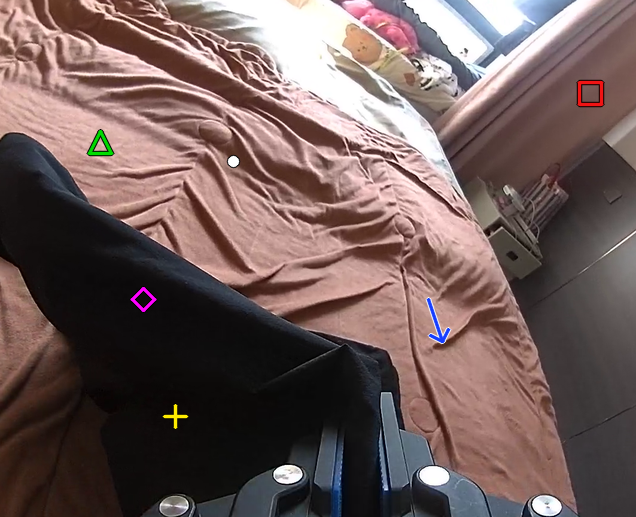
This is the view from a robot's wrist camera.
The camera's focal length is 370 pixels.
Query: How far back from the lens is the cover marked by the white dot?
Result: Approximately 539 mm.
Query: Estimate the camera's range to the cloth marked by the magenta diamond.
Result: Approximately 126 mm.
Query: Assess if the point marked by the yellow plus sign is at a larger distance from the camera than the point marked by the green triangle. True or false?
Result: False.
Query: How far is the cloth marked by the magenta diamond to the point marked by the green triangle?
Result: Approximately 401 mm.
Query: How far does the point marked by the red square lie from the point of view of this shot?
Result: Approximately 1289 mm.
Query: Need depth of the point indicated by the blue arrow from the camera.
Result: Approximately 547 mm.
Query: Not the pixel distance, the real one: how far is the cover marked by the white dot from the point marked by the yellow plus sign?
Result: Approximately 450 mm.
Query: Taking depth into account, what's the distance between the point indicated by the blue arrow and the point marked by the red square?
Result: Approximately 1643 mm.
